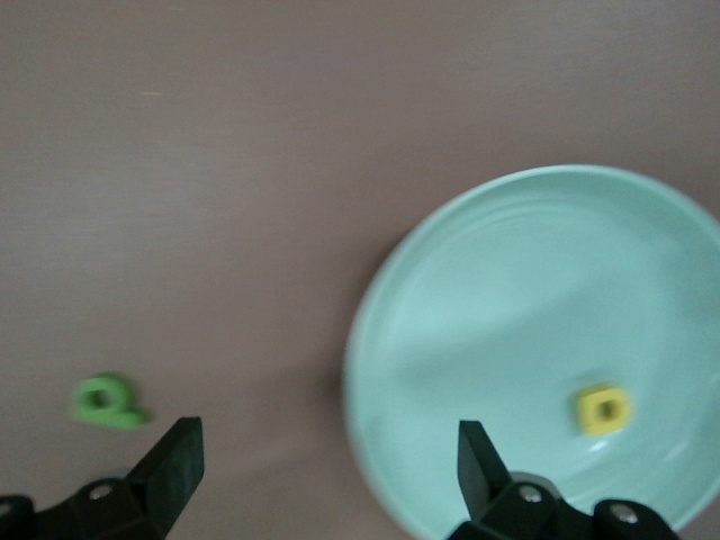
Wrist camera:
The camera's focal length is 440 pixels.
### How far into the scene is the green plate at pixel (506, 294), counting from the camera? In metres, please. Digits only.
0.218

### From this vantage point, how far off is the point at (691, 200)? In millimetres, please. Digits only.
220

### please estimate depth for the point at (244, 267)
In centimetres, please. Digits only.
21.7

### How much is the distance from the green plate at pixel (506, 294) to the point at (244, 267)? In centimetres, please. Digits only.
13.1

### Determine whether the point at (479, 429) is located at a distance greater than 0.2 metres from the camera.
No

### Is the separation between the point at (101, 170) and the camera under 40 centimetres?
Yes

